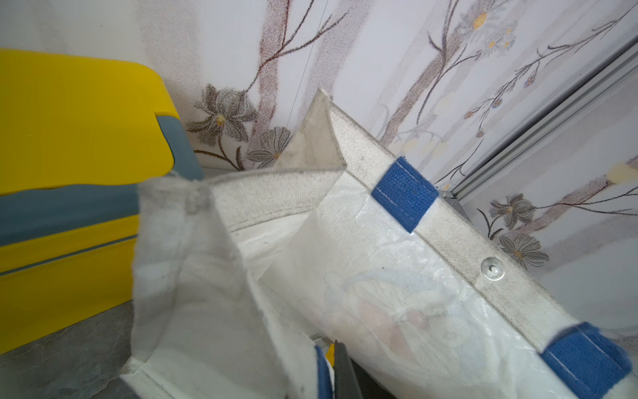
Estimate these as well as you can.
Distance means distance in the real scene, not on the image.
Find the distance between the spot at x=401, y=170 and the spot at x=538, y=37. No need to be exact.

49 cm

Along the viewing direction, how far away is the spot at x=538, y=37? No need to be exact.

40 cm

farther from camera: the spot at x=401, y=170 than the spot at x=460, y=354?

no

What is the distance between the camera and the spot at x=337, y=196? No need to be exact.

16 cm

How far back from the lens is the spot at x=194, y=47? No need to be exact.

26 cm

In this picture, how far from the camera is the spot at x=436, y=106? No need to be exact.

47 cm

